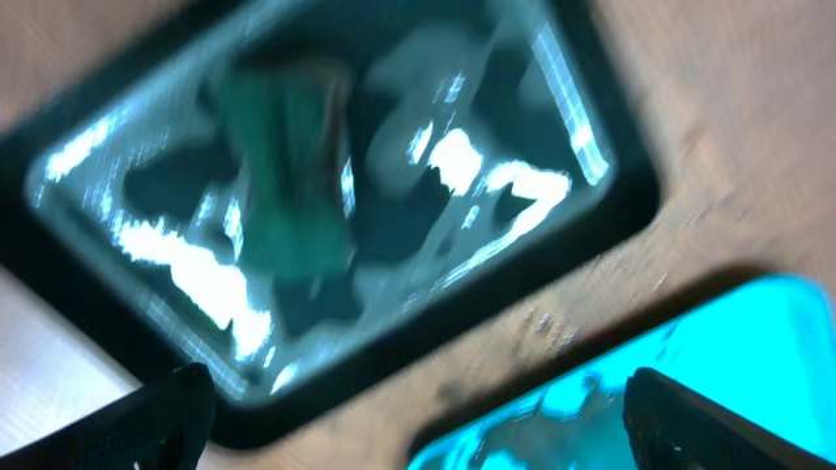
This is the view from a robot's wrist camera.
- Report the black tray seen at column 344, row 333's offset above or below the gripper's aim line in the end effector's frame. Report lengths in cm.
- You'd move 9.0 centimeters down.
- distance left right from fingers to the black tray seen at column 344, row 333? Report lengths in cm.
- From here, 4.4 centimeters to the left.
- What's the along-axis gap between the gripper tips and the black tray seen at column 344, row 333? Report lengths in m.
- Still 0.129 meters.
